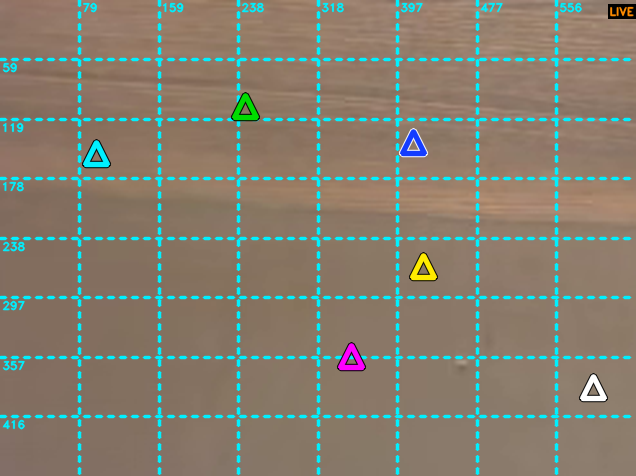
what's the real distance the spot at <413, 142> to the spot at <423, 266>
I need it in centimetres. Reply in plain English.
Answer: Approximately 12.5 cm.
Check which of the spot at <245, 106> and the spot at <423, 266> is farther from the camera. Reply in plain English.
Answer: The spot at <423, 266> is further.
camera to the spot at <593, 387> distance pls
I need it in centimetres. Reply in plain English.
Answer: About 57.0 cm from the camera.
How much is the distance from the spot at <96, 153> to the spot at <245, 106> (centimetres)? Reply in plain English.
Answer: Just about 13.9 cm.
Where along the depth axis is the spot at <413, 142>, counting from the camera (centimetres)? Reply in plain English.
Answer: The camera is 53.2 cm from the spot at <413, 142>.
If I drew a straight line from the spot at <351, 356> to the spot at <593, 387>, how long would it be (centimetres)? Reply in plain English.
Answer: approx 17.3 cm
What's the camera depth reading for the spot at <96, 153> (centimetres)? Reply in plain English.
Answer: 61.2 cm or so.
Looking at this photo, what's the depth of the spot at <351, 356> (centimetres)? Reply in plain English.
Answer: It's about 61.1 cm away.
